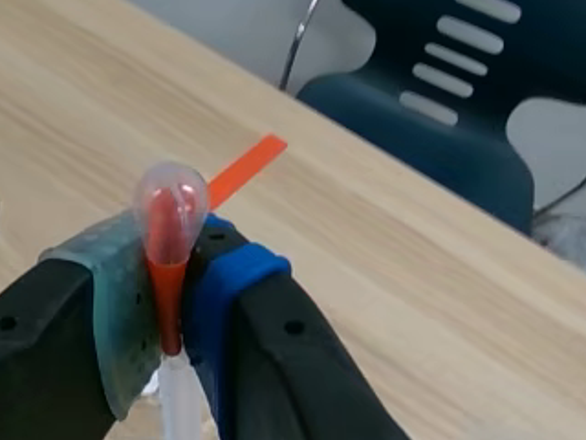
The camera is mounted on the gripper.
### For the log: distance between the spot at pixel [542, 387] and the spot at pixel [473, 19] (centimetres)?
about 79.2 cm

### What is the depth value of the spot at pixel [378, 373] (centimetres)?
about 46.5 cm

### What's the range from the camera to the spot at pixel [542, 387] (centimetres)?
about 50.4 cm

